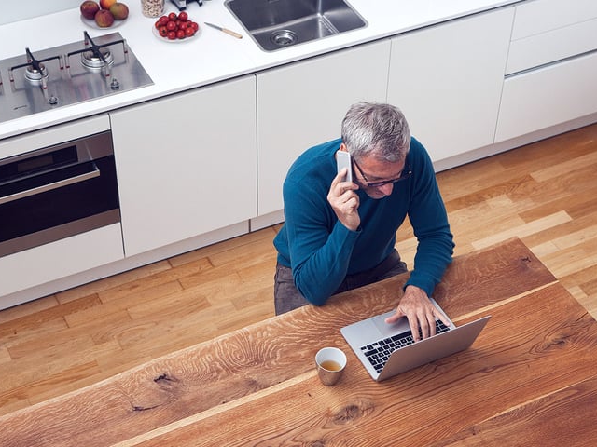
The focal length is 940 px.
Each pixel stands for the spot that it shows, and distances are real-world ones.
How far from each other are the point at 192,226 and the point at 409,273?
140 cm

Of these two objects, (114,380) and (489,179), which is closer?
(114,380)

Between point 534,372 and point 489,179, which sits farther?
point 489,179

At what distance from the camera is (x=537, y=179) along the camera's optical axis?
4448 mm

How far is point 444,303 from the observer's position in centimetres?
265

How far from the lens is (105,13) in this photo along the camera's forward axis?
3.61m

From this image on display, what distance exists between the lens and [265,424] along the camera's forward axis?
2303 millimetres

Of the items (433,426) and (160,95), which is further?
(160,95)

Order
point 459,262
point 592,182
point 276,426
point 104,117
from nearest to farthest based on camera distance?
point 276,426 < point 459,262 < point 104,117 < point 592,182

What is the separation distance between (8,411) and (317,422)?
156 centimetres

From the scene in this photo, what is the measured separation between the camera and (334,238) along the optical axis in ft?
8.50

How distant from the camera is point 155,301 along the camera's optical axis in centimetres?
383

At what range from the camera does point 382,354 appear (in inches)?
97.8

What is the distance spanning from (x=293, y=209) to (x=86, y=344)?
4.55ft

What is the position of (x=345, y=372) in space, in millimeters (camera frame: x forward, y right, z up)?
(2442, 123, -388)

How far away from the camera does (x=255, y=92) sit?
360cm

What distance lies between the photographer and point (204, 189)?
3800mm

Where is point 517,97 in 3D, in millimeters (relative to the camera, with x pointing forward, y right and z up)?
(4322, 1010, 583)

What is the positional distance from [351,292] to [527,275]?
1.71 ft

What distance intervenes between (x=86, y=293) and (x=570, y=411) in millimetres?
2166

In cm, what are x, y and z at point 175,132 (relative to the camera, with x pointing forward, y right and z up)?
(355, -46, 34)

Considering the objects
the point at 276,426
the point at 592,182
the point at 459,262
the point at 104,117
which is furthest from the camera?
the point at 592,182

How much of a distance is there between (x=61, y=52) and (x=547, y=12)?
6.80 feet
